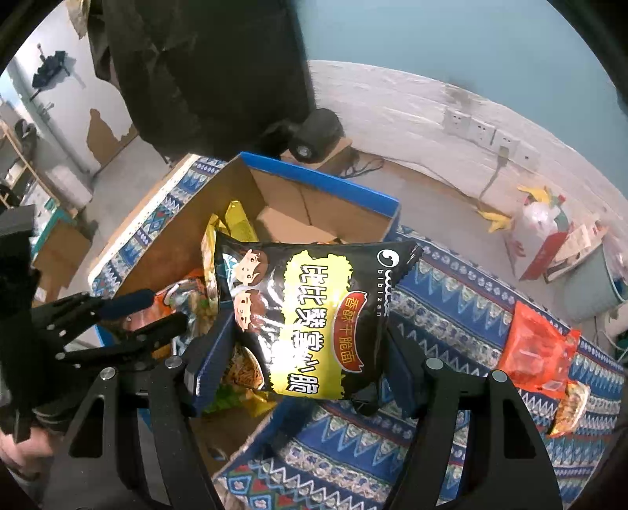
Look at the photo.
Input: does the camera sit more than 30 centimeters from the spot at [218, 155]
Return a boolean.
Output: true
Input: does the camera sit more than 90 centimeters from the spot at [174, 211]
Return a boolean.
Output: false
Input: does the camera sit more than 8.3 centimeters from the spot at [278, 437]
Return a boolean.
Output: true
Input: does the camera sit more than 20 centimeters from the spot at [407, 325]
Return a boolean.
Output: true
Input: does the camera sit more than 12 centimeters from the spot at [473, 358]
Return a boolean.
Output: true
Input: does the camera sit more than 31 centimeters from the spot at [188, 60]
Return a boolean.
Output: true
